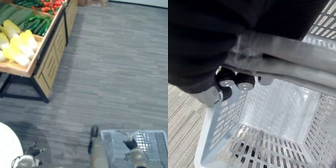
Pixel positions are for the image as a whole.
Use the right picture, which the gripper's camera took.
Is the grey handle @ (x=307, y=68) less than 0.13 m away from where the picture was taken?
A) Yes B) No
A) Yes

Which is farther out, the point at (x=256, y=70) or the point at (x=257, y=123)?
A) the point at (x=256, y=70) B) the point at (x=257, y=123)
B) the point at (x=257, y=123)

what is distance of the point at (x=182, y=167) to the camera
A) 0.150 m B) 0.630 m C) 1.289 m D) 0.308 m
B) 0.630 m

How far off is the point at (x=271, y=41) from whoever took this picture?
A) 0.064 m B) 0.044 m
A) 0.064 m

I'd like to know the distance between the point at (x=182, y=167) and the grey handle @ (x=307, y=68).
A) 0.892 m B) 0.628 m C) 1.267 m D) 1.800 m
A) 0.892 m

